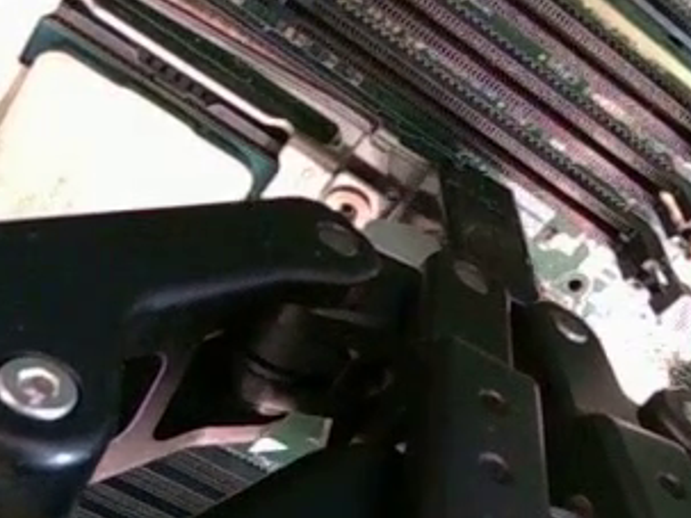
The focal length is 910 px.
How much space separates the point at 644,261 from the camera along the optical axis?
0.150 meters

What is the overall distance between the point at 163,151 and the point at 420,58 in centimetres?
4.4

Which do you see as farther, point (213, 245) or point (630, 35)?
point (630, 35)

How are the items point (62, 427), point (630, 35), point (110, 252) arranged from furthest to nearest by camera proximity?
point (630, 35) → point (110, 252) → point (62, 427)

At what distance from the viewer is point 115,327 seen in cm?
8.4

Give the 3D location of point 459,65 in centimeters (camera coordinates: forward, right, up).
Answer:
(14.0, 1.8, 3.0)

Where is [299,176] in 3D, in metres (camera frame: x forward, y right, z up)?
(0.149, -0.007, 0.013)

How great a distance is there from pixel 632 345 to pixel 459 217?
58 millimetres

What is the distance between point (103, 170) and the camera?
0.149 meters

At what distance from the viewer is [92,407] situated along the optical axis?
0.244 ft

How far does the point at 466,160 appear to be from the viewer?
15.0 centimetres

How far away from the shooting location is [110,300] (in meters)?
0.087

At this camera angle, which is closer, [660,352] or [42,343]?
[42,343]

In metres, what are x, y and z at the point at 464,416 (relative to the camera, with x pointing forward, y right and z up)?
(0.088, 0.012, -0.015)

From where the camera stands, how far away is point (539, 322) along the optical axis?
4.90 inches

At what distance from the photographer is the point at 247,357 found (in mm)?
111

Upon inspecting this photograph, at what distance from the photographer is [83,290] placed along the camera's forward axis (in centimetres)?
8.7

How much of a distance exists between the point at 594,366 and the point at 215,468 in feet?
0.335

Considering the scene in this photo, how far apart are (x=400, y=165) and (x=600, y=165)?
33 mm

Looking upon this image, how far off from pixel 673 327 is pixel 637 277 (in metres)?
0.029

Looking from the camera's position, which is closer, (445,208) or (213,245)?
(213,245)

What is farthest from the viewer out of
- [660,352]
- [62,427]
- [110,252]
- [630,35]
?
[660,352]

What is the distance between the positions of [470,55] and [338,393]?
0.058 metres
